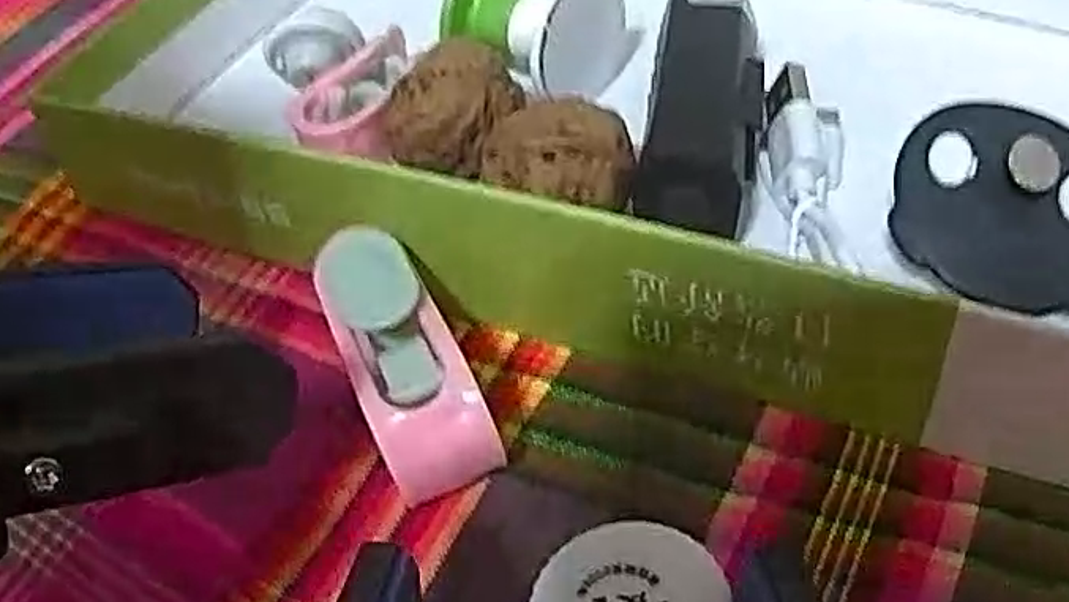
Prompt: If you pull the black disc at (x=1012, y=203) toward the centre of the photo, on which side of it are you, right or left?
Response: left

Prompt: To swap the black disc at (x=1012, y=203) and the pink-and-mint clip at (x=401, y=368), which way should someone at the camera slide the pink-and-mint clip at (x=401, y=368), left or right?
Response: right

